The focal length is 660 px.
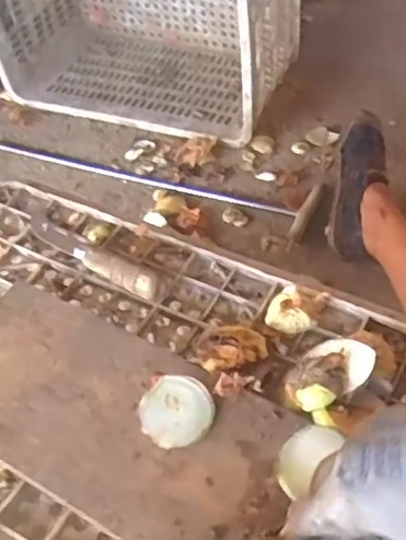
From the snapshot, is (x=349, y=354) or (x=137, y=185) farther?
(x=137, y=185)

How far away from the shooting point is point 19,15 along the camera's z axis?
3.997ft

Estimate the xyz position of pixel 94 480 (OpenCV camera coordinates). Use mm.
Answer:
(-73, 142, 449)

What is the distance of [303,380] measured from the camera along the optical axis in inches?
19.32

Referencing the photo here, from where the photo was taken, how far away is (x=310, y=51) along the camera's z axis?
4.246 ft

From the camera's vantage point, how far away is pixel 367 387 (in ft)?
1.61

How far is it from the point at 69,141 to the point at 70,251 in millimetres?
604

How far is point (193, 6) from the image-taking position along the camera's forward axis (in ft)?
4.12

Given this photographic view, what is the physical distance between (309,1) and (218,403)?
118.2 centimetres

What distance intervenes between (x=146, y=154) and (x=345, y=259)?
38.3 cm

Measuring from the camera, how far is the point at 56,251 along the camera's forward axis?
0.62 metres

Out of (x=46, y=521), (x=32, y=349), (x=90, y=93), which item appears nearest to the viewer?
(x=46, y=521)

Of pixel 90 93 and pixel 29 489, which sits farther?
pixel 90 93

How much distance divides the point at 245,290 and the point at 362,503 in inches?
10.90

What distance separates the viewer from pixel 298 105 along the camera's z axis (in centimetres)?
119.5

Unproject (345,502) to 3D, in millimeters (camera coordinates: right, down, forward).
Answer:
(71, 115, 324)

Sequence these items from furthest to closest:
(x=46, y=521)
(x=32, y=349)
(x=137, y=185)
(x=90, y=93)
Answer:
(x=90, y=93) > (x=137, y=185) > (x=32, y=349) > (x=46, y=521)

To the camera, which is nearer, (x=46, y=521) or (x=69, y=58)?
(x=46, y=521)

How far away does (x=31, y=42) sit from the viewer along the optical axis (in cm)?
124.7

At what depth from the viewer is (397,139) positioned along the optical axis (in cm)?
115.1

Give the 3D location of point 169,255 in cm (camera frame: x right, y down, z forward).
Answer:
(-3.1, -1.3, 60.0)

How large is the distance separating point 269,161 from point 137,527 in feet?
2.56

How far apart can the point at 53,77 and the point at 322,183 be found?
574 millimetres
